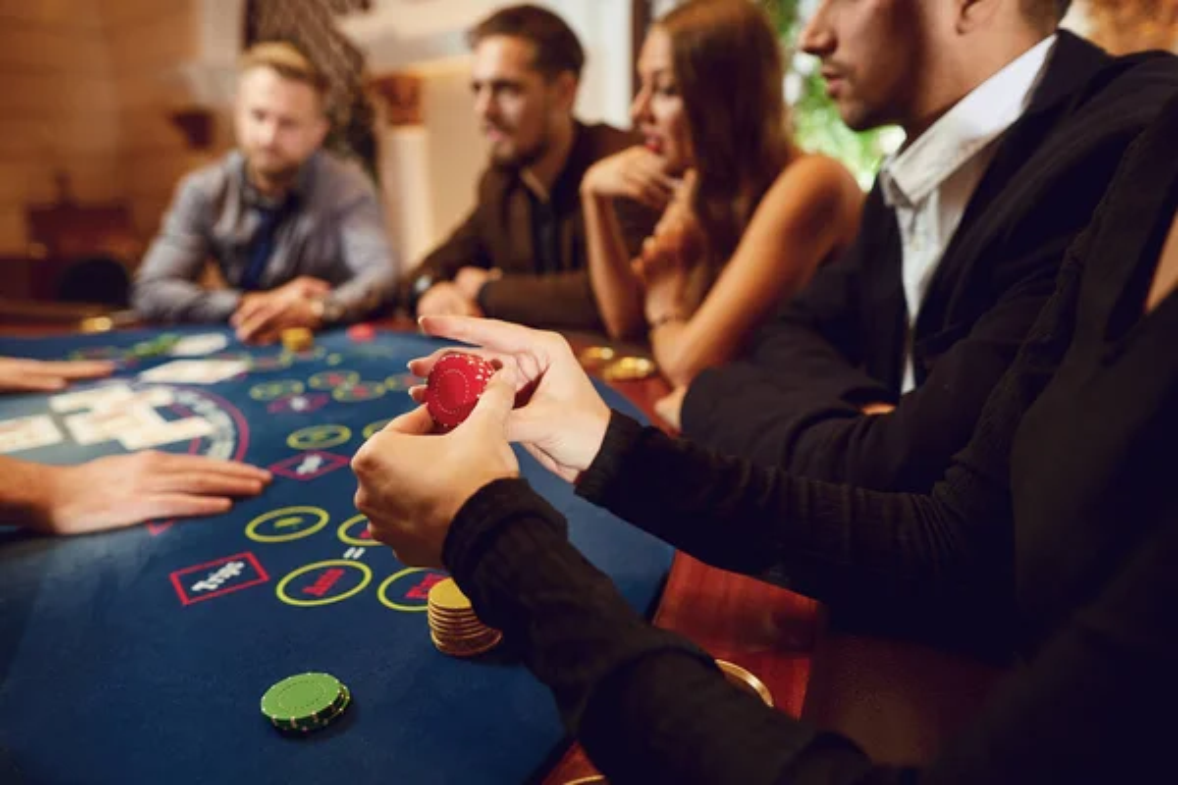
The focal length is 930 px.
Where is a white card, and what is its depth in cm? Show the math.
Pixel: (195, 371)
Opposite edges: (140, 375), (248, 367)
Span in the image = √((248 - 140)² + (375 - 367)²) = 108 px
Real span ≈ 12.2 cm
Distance = focal length × real span / span in the image = 930 × 12.2 / 108 = 105.1 cm
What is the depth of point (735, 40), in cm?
101.2
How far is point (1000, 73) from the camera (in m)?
0.649
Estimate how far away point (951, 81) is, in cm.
68.4
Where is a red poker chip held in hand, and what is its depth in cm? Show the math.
Pixel: (456, 387)
Opposite edges: (436, 422), (474, 356)
Span in the image = √((474 - 436)² + (422 - 356)²) = 76 px
Real span ≈ 4.2 cm
Distance = focal length × real span / span in the image = 930 × 4.2 / 76 = 51.4 cm
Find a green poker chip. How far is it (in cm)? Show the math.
Pixel: (305, 701)
Opposite edges: (262, 709), (348, 693)
Span in the image = √((348 - 262)² + (709 - 693)²) = 87 px
Real span ≈ 4.3 cm
Distance = focal length × real span / span in the image = 930 × 4.3 / 87 = 46.0 cm
